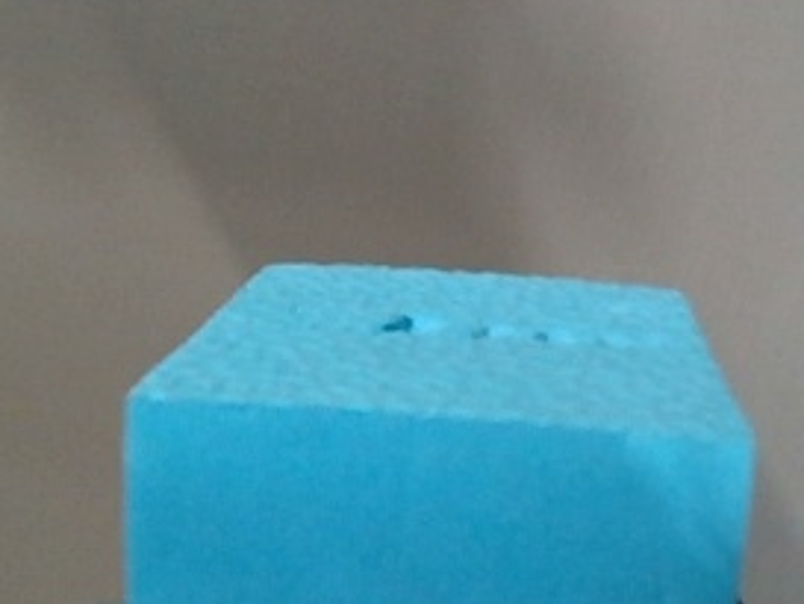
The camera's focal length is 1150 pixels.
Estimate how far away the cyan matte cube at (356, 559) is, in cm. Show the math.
True size ≈ 5.7 cm
Endpoints: (128, 559), (740, 559)
Size in the image = 740 − 128 = 612 px
Distance = focal length × true size ÷ size in the image = 1150 × 5.7 ÷ 612 = 10.7 cm
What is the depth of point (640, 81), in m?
0.244
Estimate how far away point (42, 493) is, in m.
0.275
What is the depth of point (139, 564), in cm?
10.6
